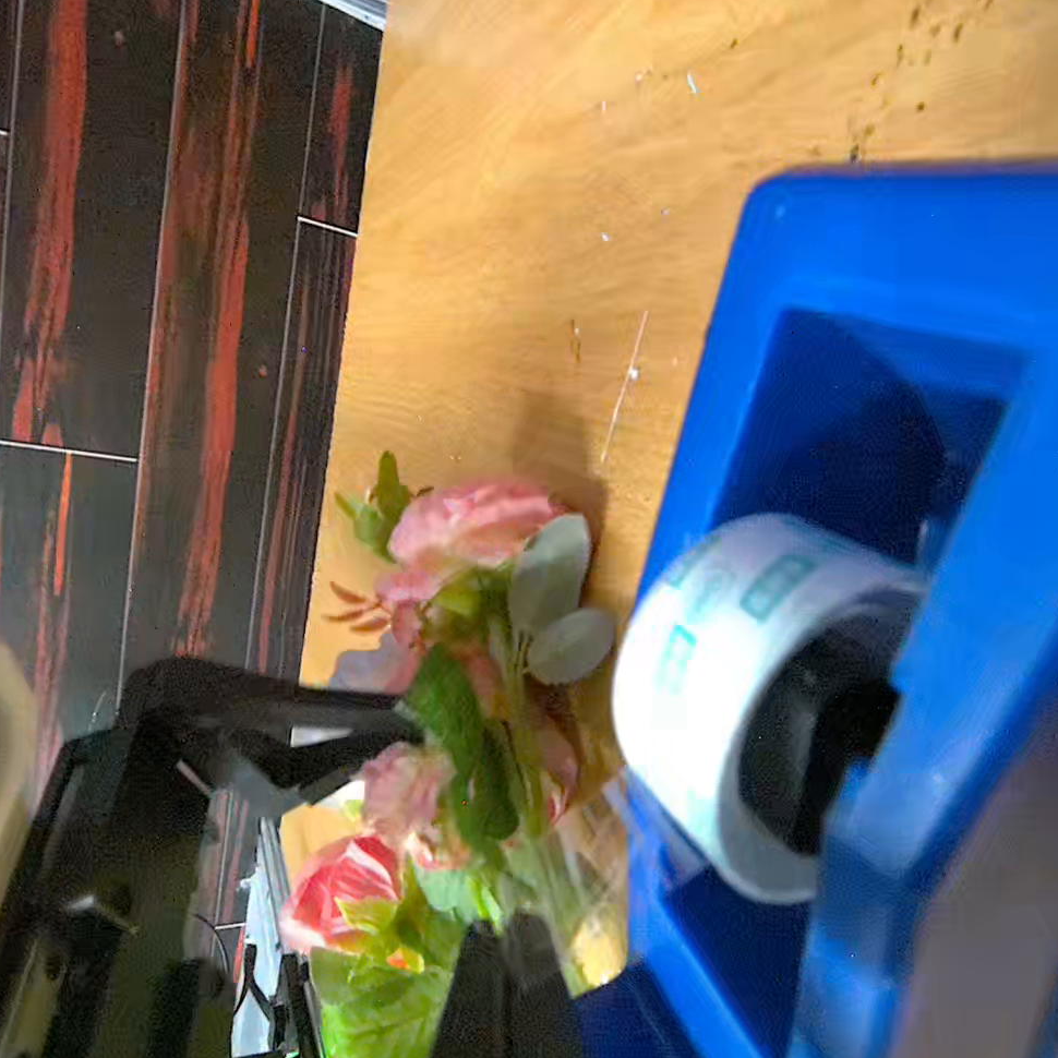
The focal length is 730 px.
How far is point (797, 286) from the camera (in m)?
0.08
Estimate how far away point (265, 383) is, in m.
0.71
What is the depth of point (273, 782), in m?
0.23
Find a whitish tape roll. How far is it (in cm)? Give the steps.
Position in the image: (772, 580)
Opposite edges: (692, 840), (805, 523)
Size in the image = sqrt((805 - 692)^2 + (840 - 523)^2) = 337 px
Physical size: about 3.4 cm
Depth = focal length * physical size / size in the image = 730 * 3.4 / 337 = 7.4 cm
